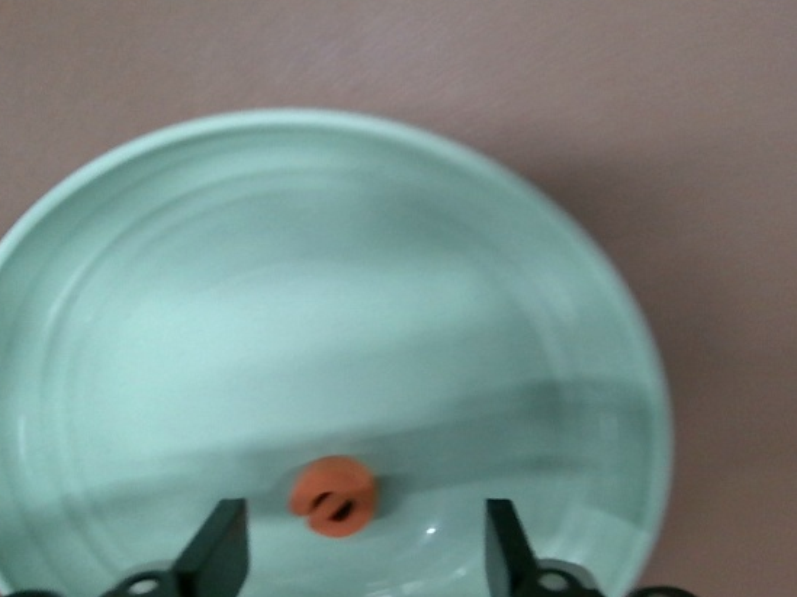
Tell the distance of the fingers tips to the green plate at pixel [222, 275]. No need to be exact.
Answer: Close to 82 millimetres.
